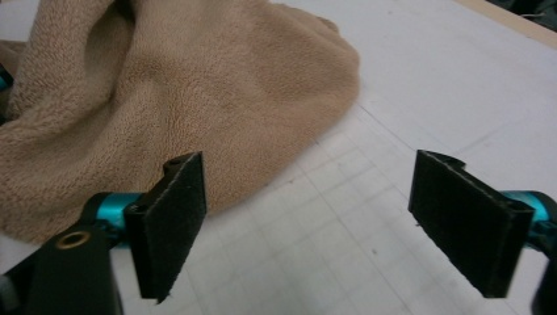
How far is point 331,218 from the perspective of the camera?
180 millimetres

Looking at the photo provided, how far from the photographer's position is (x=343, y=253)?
0.546 ft

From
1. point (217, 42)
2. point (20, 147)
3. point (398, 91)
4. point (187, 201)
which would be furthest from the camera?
point (398, 91)

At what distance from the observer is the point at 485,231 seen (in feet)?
0.23

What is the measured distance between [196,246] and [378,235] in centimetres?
11.0

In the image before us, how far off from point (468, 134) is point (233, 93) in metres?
0.18

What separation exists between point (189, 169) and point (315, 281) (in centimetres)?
10.6

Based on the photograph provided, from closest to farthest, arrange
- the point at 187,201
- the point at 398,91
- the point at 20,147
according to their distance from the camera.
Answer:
the point at 187,201 → the point at 20,147 → the point at 398,91

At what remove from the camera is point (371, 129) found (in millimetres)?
226

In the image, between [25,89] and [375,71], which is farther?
[375,71]

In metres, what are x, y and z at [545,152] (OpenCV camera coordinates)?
(0.200, -0.003, 0.211)

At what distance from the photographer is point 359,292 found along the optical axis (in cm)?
15.4

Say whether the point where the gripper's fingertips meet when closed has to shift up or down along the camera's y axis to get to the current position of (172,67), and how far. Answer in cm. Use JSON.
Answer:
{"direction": "up", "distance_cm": 6.4}

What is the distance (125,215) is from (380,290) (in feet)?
0.46

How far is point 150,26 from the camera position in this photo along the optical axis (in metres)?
0.19

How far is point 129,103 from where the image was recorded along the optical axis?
0.577 ft

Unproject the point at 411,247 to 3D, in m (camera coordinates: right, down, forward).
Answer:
(0.079, 0.054, 0.169)

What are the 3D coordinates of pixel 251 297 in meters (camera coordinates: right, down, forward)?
(-0.014, 0.075, 0.153)

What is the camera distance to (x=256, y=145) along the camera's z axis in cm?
19.9

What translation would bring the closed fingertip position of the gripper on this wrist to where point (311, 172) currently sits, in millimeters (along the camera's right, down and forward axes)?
(15, 4, 89)

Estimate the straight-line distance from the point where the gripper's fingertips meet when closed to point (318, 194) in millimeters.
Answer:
82

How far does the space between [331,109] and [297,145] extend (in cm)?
4.4

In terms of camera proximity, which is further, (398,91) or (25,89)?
(398,91)

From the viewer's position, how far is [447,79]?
26.4 centimetres

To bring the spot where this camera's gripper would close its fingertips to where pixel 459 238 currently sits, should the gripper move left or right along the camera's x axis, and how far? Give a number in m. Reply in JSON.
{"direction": "right", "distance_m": 0.043}

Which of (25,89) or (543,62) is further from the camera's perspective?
(543,62)

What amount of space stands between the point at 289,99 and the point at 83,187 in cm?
14.8
